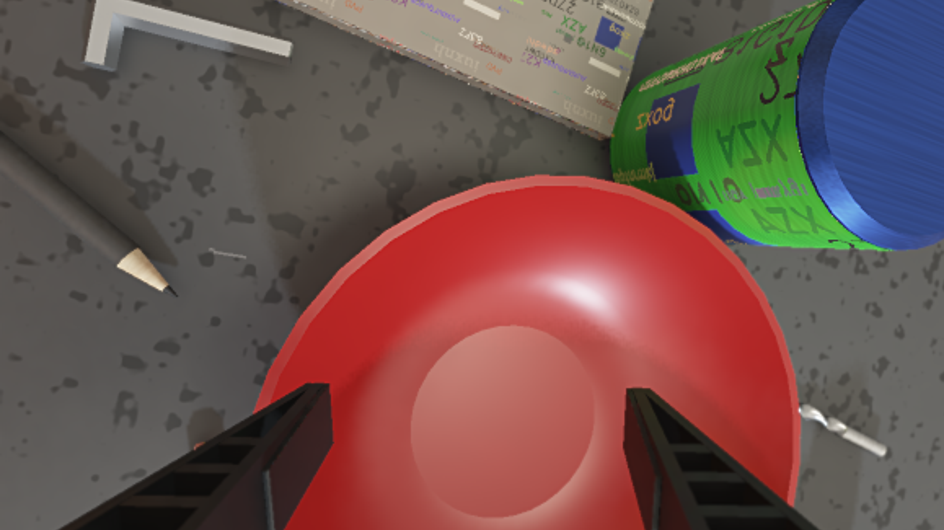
In your own frame, how far and which ways do you need to move to touch the hex key? Measure in mm. Return JSON. Positive means right and up and forward. Answer: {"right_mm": -101, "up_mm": 86, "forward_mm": 88}
The gripper needs to line up with the can; what side-to-side move does that take? Measure in mm. Return JSON. Use signs: + is right. Answer: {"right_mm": 84}
how far ahead of the gripper tips is the can along its axis
Measure in mm. Return JSON. Answer: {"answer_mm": 41}
